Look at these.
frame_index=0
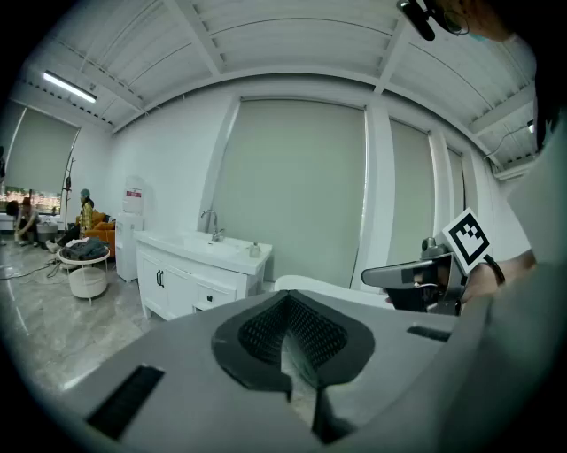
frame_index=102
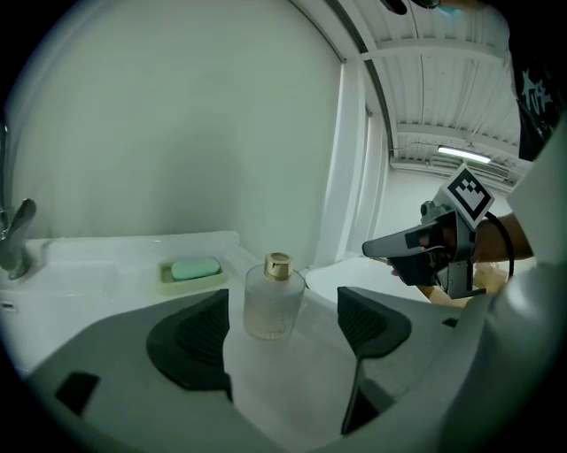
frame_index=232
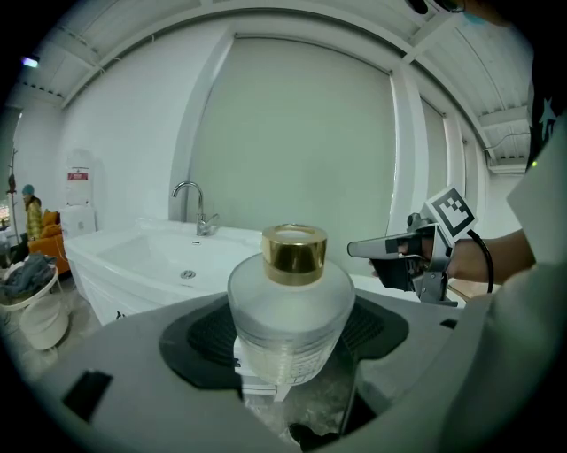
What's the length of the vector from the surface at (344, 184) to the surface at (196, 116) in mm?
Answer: About 1121 mm
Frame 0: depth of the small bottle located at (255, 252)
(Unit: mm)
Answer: About 883 mm
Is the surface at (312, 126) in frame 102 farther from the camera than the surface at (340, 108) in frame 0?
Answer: No
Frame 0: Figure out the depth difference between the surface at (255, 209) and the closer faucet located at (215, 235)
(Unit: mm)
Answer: About 226 mm
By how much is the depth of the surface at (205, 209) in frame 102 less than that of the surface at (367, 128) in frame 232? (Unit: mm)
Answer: 395 mm
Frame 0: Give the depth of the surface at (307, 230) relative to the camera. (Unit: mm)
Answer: About 1248 mm
